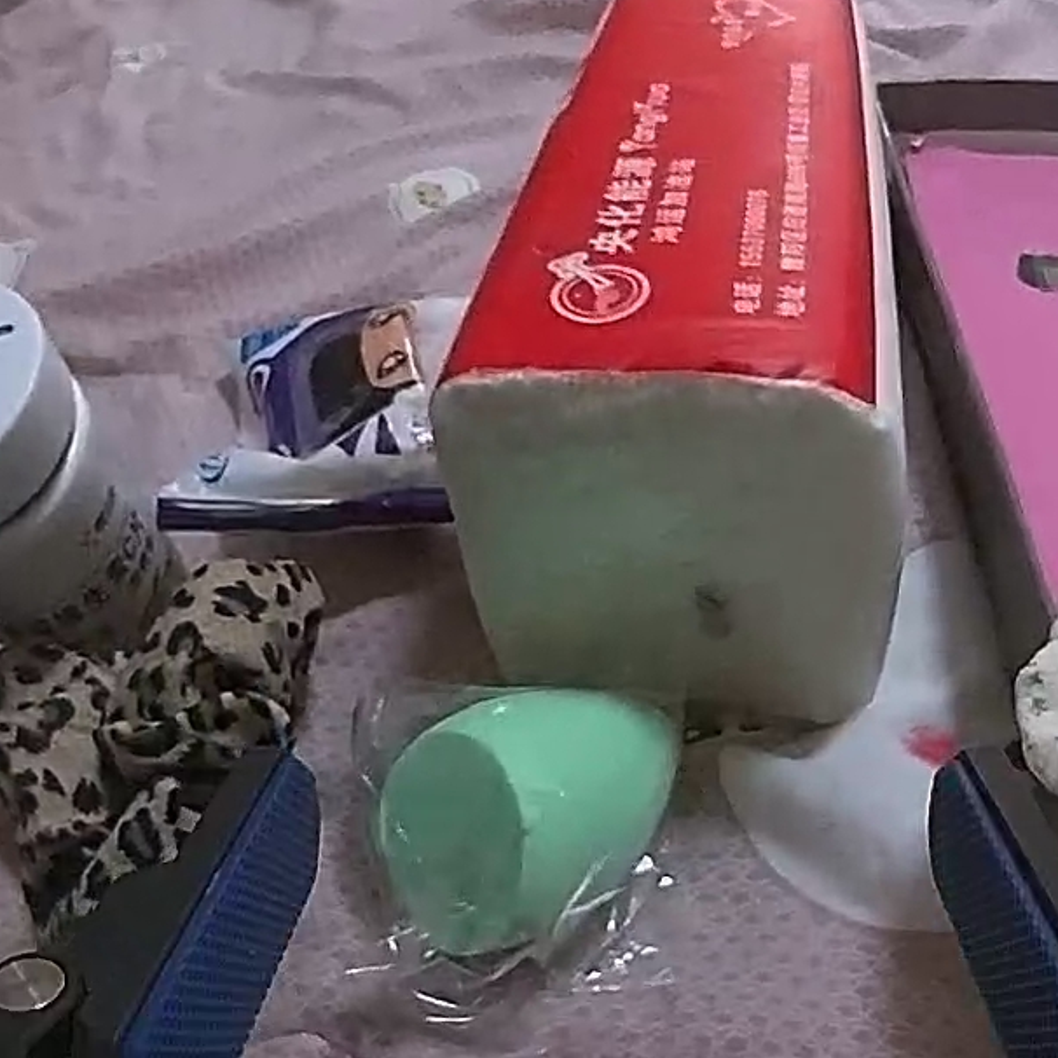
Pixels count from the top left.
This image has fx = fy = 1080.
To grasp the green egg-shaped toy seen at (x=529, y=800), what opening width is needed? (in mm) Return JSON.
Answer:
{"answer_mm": 38}
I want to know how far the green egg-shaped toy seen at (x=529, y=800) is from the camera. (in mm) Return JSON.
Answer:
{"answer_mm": 163}
